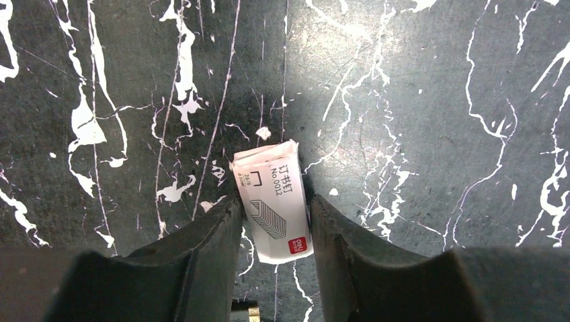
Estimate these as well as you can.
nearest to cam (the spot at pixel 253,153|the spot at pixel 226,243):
the spot at pixel 226,243
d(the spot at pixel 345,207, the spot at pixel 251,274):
6.9 cm
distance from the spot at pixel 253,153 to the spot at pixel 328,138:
3.8 cm
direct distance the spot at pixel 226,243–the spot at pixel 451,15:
13.1 cm
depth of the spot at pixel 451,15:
12.2 cm
